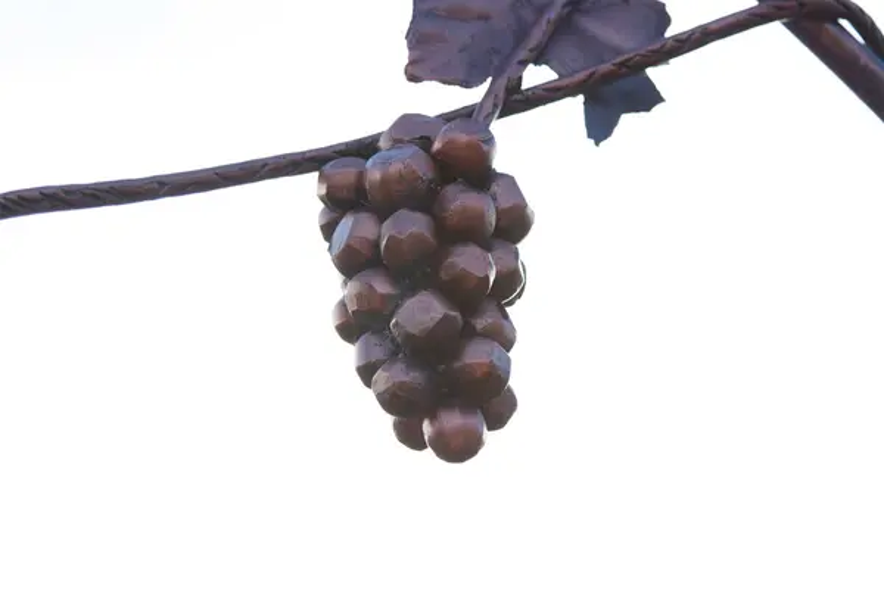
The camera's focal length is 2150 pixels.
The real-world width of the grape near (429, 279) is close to 8.8 cm.
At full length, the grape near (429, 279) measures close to 17.0 cm.
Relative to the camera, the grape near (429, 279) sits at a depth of 104.5 cm.
